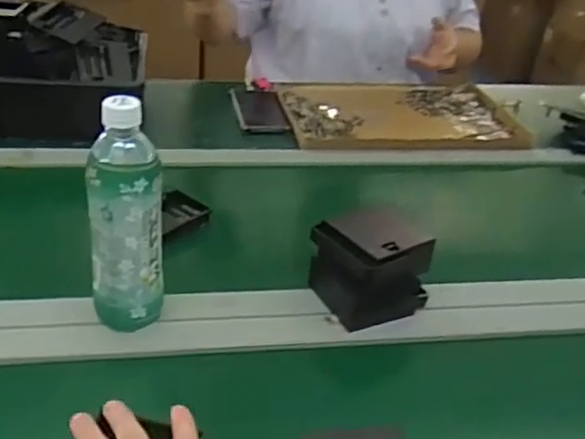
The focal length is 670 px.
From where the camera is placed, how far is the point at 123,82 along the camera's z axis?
3.198ft

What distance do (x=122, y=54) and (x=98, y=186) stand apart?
500mm

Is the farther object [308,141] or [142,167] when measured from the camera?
[308,141]

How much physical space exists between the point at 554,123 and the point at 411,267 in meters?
0.676

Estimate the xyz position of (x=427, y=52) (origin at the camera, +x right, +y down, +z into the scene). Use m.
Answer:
(0.262, -0.325, 1.306)

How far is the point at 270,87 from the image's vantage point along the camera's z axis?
1.205 metres

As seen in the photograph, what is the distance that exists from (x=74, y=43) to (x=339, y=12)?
0.529 metres

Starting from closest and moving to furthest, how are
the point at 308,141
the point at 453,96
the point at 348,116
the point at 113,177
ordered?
the point at 113,177 → the point at 308,141 → the point at 348,116 → the point at 453,96

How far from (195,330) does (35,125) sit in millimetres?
453

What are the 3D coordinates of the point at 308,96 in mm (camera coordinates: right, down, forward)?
(28, -219, 1188)

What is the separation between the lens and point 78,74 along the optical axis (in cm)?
95.9

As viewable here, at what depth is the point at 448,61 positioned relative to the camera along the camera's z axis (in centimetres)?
122.6

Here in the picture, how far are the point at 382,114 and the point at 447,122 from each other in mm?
114

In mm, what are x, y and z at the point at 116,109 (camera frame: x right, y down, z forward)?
(-143, -89, 537)

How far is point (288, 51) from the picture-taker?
1294 mm

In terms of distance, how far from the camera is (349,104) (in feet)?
3.852

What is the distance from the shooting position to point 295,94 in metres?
1.185

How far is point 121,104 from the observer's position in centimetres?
53.8

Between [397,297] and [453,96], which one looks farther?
[453,96]

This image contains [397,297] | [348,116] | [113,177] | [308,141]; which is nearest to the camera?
[113,177]

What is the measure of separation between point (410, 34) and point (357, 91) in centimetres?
21.0

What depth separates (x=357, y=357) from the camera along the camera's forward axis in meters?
1.096

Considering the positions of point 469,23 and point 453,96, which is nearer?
point 453,96
